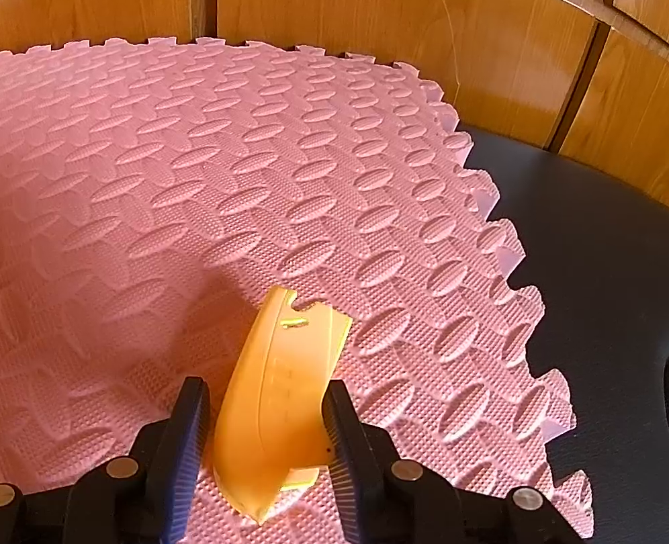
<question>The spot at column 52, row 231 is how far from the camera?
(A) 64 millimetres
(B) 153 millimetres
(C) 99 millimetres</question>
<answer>B</answer>
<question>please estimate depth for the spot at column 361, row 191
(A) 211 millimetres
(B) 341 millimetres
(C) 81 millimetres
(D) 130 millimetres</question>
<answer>A</answer>
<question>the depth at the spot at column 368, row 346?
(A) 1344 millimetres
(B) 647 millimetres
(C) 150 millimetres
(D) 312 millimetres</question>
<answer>C</answer>
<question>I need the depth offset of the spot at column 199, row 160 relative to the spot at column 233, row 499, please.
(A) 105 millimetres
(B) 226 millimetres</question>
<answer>A</answer>
